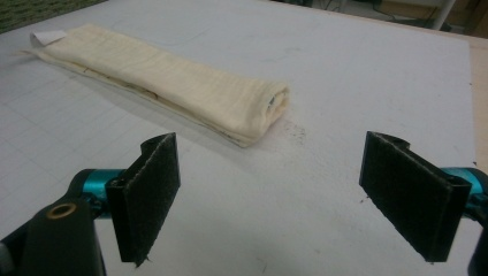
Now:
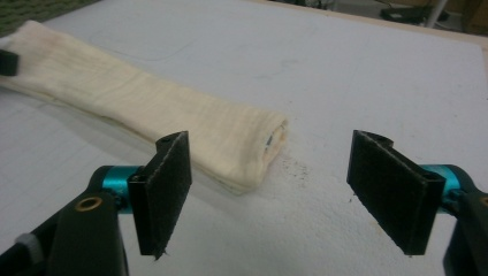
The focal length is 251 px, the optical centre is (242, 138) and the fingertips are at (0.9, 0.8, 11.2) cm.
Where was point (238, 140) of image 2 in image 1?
[245, 104]
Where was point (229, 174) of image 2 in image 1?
[237, 127]
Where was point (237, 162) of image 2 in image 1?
[244, 119]
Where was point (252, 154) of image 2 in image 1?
[257, 111]
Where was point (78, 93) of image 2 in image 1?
[108, 63]
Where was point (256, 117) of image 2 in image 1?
[261, 86]
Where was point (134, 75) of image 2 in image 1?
[155, 53]
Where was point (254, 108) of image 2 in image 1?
[260, 79]
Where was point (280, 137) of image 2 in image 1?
[281, 102]
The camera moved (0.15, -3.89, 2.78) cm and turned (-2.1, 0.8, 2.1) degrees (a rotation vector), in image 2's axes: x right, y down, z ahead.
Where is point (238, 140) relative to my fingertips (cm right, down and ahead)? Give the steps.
Match in image 1: (245, 104)
Lens distortion: small
Without the rotation = (245, 104) rotated by (2.1, -0.8, -2.1) degrees = (240, 95)
Shift in y = 95 - 140 = -45 px
Pixels from centre = 95 - 138 = -43 px
Depth = (focal length * move down - pixels from centre * move ahead) / shift = (251 * (-3.89) - (-43) * 2.78) / (-45) = (-976.39 - (-119.54)) / (-45) = -856.85 / (-45) = 19.0 cm
Right of the camera = (x - centre x) * depth / focal length = (238 - 242) * 19.0 / 251 = -0.3 cm
Down from the camera = (y - centre y) * depth / focal length = (140 - 138) * 19.0 / 251 = 0.2 cm
From the fingertips = (right, down, depth) - fingertips = (-0.3, 0.2, 19.0) - (0.9, 0.8, 11.2) = (-1.2, -0.6, 7.8) cm
Between the fingers? no
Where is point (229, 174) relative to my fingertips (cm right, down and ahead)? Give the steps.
Match in image 1: (237, 127)
Lens distortion: small
Without the rotation = (237, 127) rotated by (2.1, -0.8, -2.1) degrees = (233, 118)
Shift in y = 118 - 174 = -56 px
Pixels from centre = 118 - 138 = -20 px
Depth = (focal length * move down - pixels from centre * move ahead) / shift = (251 * (-3.89) - (-20) * 2.78) / (-56) = (-976.39 - (-55.6)) / (-56) = -920.79 / (-56) = 16.4 cm
Right of the camera = (x - centre x) * depth / focal length = (229 - 242) * 16.4 / 251 = -0.8 cm
Down from the camera = (y - centre y) * depth / focal length = (174 - 138) * 16.4 / 251 = 2.4 cm
From the fingertips = (right, down, depth) - fingertips = (-0.8, 2.4, 16.4) - (0.9, 0.8, 11.2) = (-1.7, 1.6, 5.2) cm
Between the fingers? no
